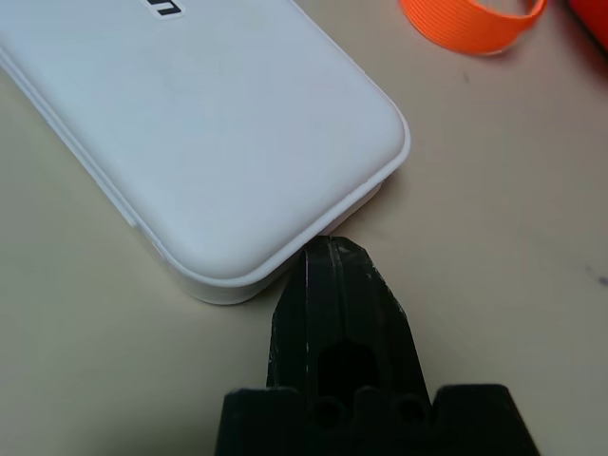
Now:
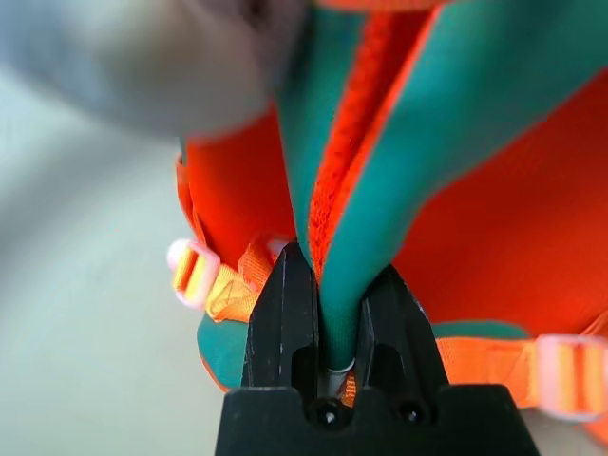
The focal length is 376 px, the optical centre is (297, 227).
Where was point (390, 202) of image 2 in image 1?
out of view
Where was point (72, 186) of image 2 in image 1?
out of view
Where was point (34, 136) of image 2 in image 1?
out of view
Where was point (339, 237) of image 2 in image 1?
out of view
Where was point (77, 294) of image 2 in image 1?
out of view
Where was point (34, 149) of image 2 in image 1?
out of view
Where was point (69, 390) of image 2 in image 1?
out of view
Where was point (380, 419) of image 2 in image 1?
on the gripper
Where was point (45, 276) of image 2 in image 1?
out of view
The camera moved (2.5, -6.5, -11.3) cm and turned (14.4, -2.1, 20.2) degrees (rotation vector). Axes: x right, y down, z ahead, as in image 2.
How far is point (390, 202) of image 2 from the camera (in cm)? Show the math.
Match in image 1: out of view, so can't triangulate
Depth ~ 8.0 cm
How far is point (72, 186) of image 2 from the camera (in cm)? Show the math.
Match in image 1: out of view, so can't triangulate
Depth ~ 34.7 cm
